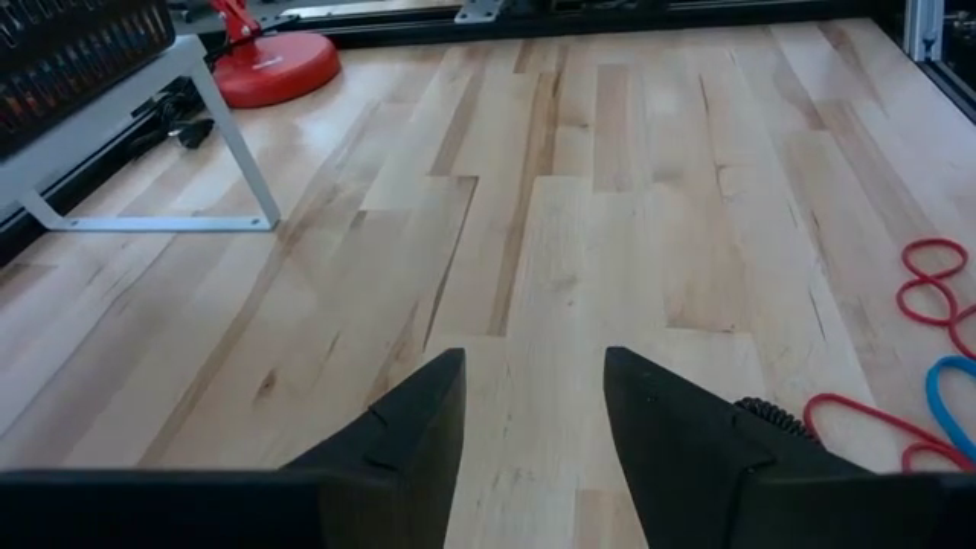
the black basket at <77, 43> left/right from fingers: Left by 19.3 centimetres
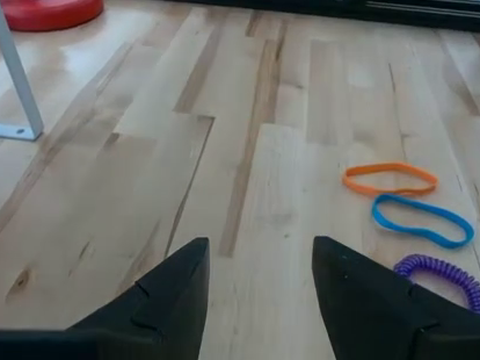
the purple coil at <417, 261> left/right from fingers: Right by 11.5 centimetres
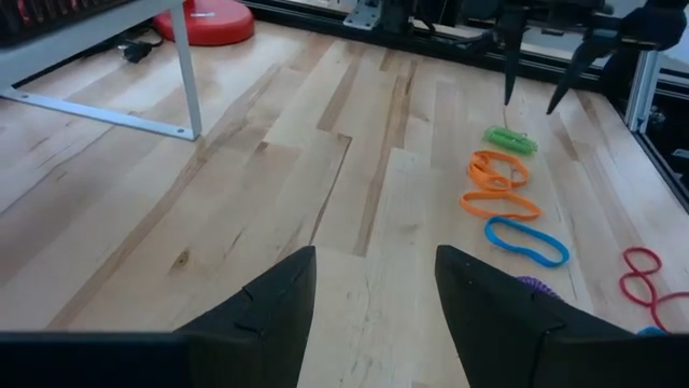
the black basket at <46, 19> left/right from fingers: Left by 16.0 centimetres
